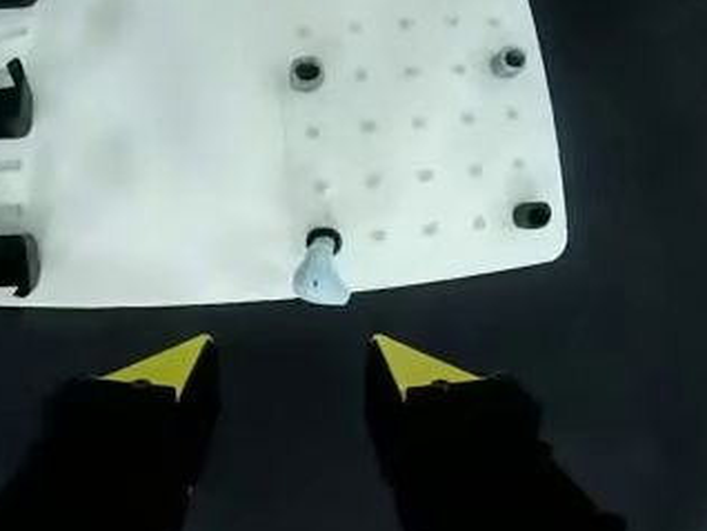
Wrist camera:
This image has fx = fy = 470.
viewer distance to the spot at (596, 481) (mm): 205
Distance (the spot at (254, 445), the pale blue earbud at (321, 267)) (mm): 89
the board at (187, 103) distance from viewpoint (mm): 159
